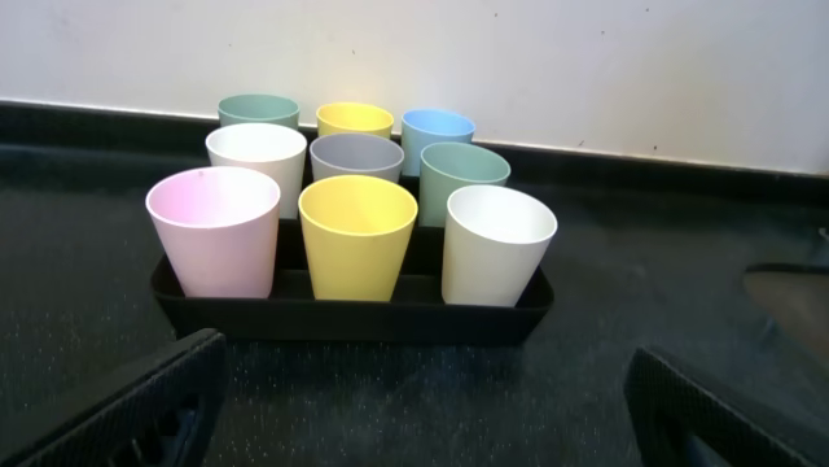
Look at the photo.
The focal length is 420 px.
Would moving the white cup at (501,225) leftward in the camera view bring it horizontally closer to the pink cup at (214,203)? yes
If a caption for this image read 'the pink cup at (214,203) is on the left, the white cup at (501,225) is on the right', would the caption contain an error? no
